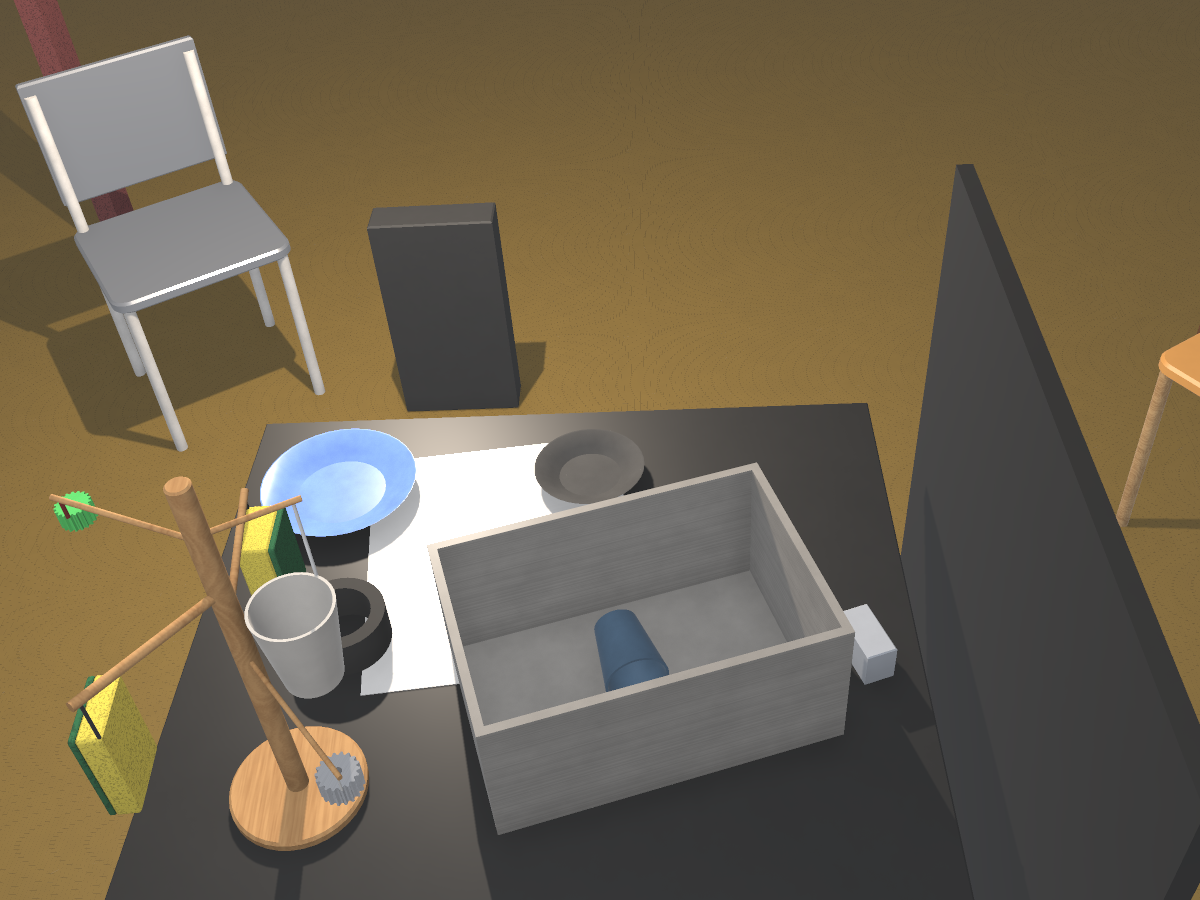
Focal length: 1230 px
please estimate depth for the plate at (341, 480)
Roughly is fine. 5 feet
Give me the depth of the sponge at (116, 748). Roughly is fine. 3 feet
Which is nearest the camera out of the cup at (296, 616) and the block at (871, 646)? the cup
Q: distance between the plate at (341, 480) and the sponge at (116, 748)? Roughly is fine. 2 feet
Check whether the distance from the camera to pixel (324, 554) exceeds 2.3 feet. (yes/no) yes
